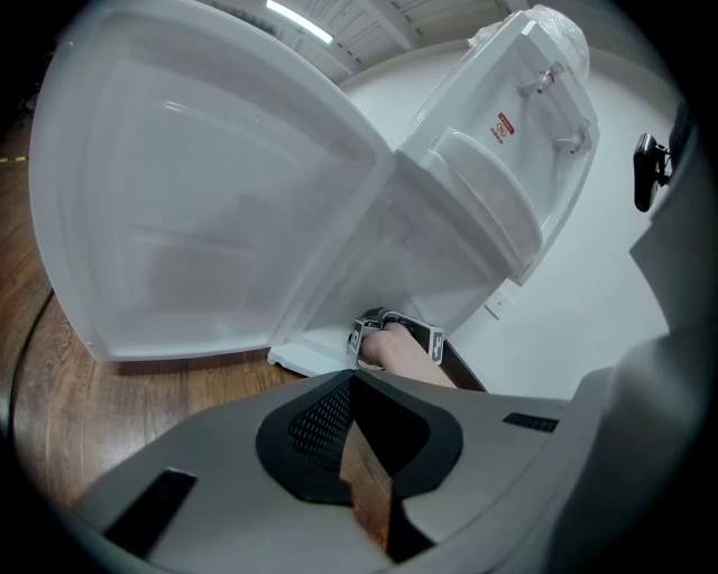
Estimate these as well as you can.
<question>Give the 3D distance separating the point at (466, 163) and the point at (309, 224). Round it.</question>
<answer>The distance of the point at (466, 163) from the point at (309, 224) is about 19 cm.</answer>
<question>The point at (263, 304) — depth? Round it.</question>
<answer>In camera coordinates, the point at (263, 304) has a depth of 23 cm.</answer>
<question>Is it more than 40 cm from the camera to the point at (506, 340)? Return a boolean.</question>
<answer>True</answer>
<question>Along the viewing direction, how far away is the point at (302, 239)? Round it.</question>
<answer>Seen from the camera, the point at (302, 239) lies at a depth of 19 cm.</answer>
